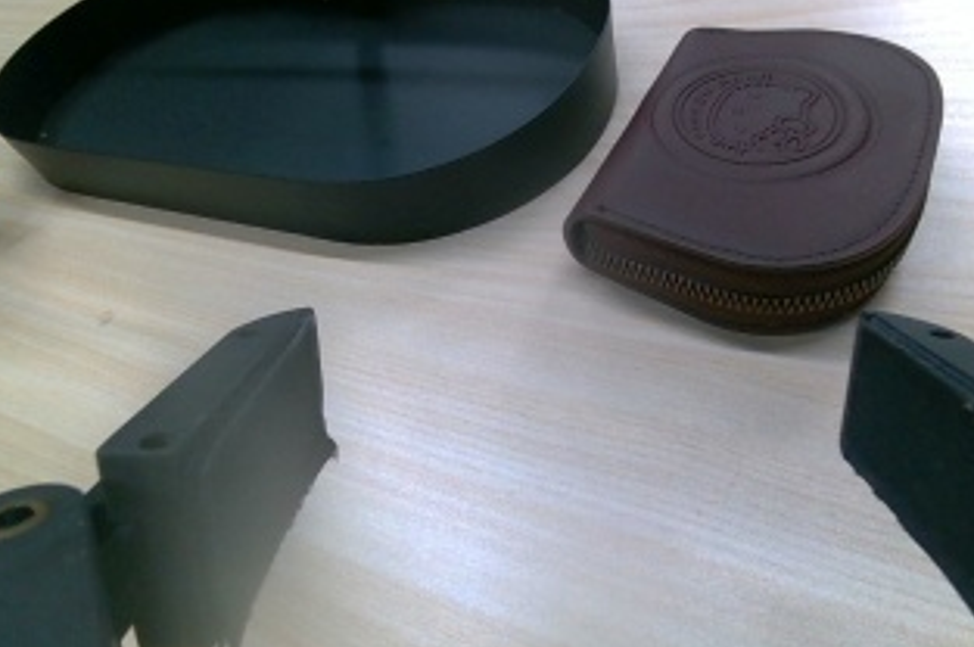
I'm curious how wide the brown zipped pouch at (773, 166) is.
84 millimetres
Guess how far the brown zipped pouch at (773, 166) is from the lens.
182 millimetres
